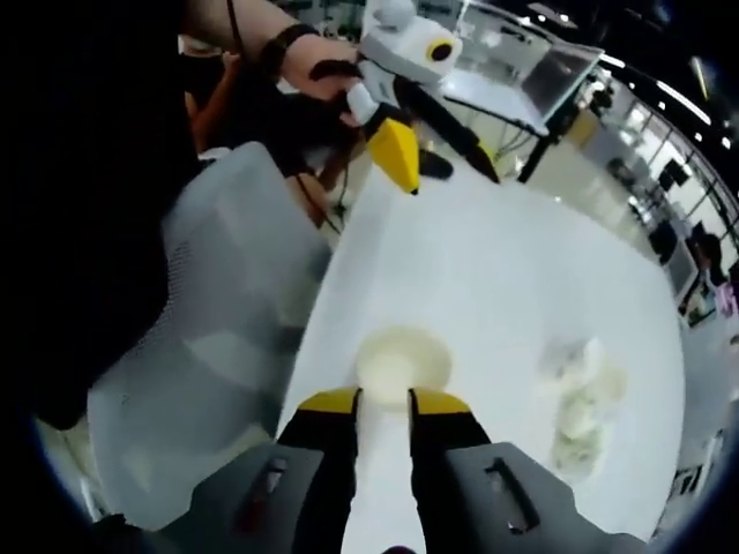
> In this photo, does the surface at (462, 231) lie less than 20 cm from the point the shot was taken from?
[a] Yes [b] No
[b]
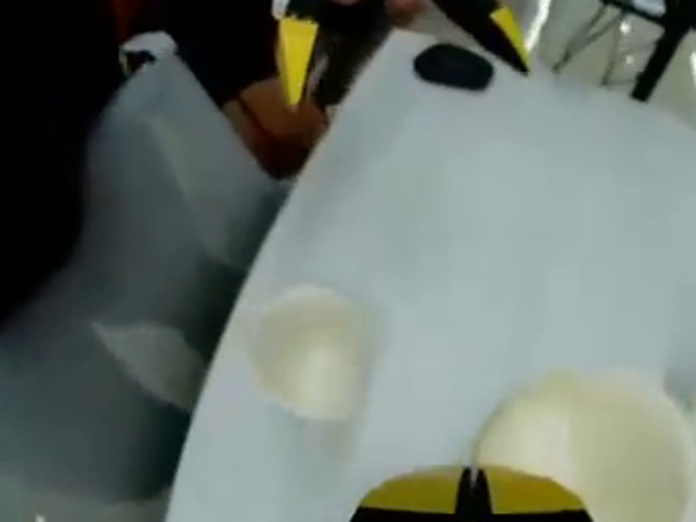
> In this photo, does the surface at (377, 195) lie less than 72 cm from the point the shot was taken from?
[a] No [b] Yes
[b]
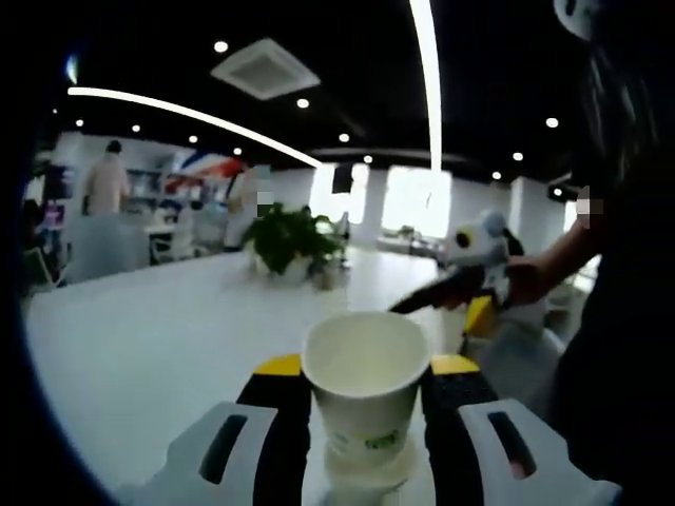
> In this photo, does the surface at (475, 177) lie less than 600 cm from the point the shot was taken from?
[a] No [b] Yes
[b]
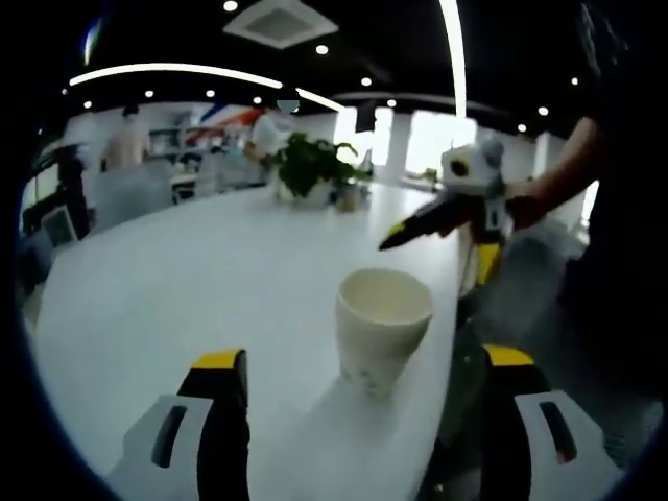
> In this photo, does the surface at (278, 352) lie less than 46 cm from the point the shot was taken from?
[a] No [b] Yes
[b]
